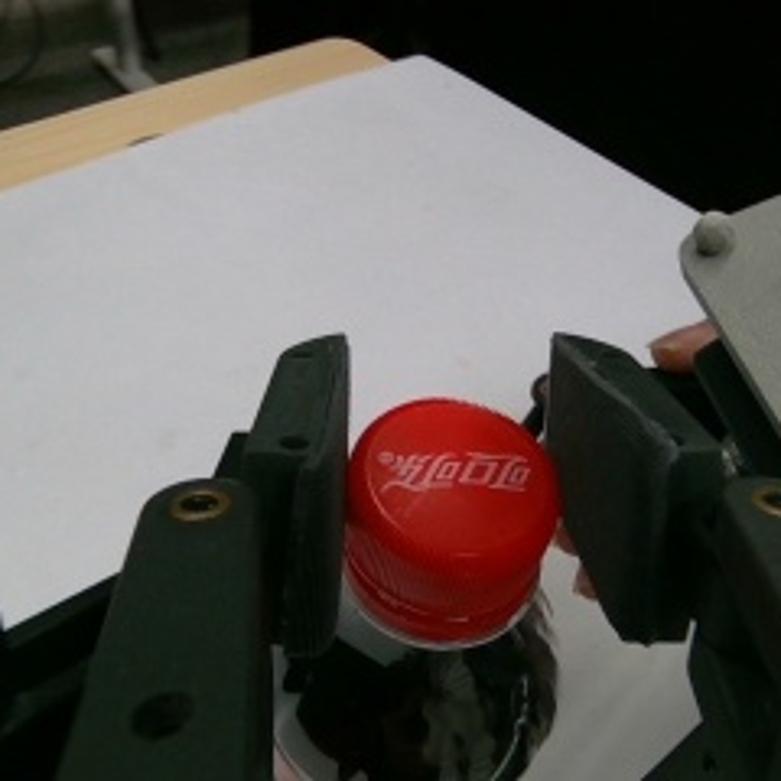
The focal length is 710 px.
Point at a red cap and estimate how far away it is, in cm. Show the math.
Location: (427, 545)
Edges: (349, 522), (554, 522)
Size in the image = 554 - 349 = 205 px
Actual size: about 2.7 cm
Distance from the camera = focal length * actual size / size in the image = 710 * 2.7 / 205 = 9.4 cm
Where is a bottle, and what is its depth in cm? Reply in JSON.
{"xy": [356, 707], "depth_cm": 13.1}
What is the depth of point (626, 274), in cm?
44.7
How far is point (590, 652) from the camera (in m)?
0.28
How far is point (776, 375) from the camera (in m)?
0.10
